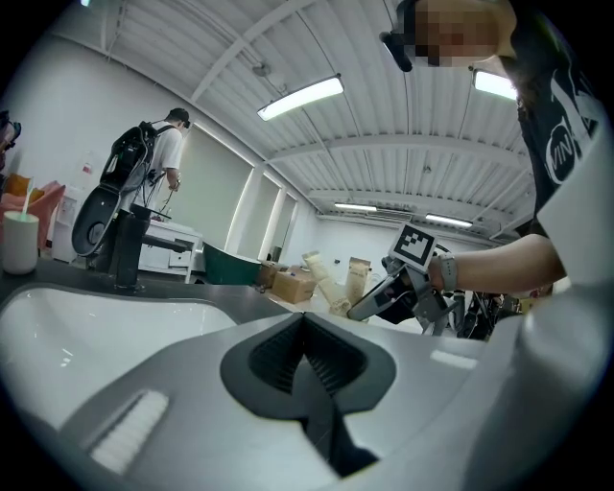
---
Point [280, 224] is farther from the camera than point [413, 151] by 2.45 metres.
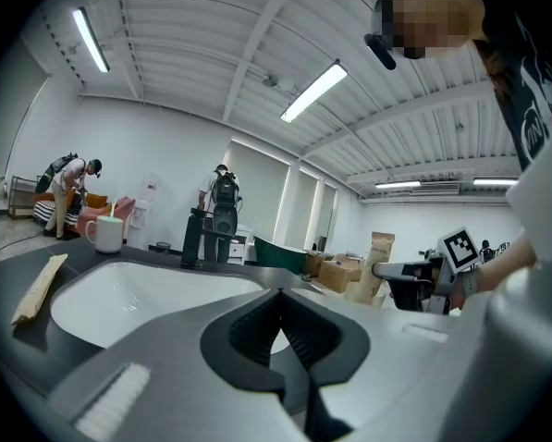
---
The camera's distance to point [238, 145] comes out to 2.78 metres.
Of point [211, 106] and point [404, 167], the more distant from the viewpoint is point [404, 167].
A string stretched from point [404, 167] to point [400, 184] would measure 0.42 metres.
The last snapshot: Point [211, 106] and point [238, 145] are 0.98 metres apart.
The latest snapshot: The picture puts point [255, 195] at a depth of 3.07 metres.
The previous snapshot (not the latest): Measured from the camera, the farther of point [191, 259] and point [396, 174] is point [396, 174].
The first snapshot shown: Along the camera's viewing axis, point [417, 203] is 2.77 metres out.
